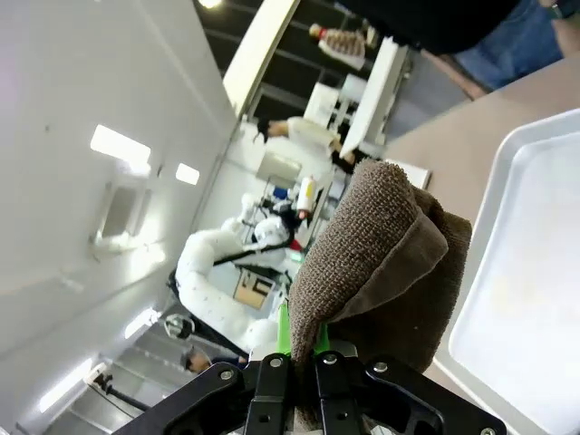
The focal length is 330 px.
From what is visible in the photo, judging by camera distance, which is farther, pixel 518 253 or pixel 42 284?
pixel 42 284

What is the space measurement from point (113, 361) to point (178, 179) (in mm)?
2540

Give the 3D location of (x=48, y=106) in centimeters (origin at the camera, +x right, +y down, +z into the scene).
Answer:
(-145.8, -71.1, 152.7)

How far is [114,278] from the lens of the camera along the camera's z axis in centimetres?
328.7

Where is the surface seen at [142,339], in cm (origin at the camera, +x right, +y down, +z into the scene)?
(-208.0, 162.1, 416.7)

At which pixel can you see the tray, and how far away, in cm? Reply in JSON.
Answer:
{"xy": [535, 273], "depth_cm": 30.8}

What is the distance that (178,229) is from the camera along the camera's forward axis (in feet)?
16.17

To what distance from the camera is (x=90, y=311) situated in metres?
2.87

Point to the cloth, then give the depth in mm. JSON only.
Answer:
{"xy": [381, 263], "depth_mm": 107}

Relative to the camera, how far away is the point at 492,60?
0.52 meters

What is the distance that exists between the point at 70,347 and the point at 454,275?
3484mm

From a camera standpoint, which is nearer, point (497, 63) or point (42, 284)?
point (497, 63)

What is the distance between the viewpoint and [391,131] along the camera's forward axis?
3.90 meters

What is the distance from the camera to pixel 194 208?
17.516 ft

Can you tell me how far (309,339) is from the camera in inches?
4.21

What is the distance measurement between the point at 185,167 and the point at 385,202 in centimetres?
454.7

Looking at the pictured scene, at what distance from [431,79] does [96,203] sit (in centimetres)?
349.3

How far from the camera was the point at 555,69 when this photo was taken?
33.9 cm

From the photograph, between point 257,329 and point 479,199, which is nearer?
point 479,199
